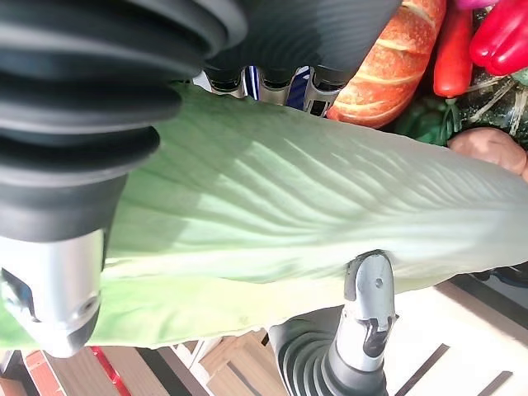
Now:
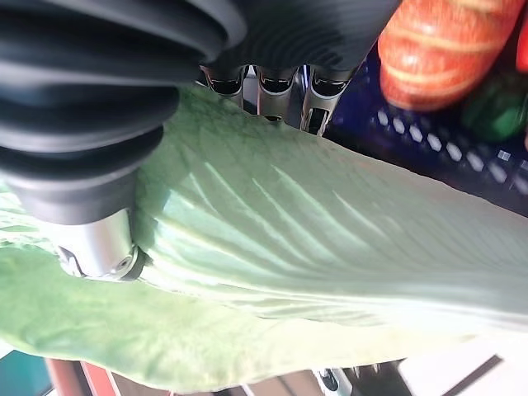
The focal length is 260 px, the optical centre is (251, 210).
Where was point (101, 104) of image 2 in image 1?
on the gripper
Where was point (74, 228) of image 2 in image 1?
on the gripper
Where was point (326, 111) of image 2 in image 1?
on the gripper
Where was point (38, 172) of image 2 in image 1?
on the gripper
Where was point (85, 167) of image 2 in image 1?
on the gripper
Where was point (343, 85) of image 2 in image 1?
on the gripper
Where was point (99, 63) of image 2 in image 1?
on the gripper
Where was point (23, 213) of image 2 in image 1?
out of view
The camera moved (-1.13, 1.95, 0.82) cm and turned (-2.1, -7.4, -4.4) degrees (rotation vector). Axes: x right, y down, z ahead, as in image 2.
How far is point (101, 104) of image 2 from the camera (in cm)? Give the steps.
Same point in image 1: it moves with the camera, so can't triangulate
Depth ≈ 4.9 cm
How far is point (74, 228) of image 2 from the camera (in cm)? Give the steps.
Same point in image 1: it moves with the camera, so can't triangulate
Depth ≈ 7.0 cm
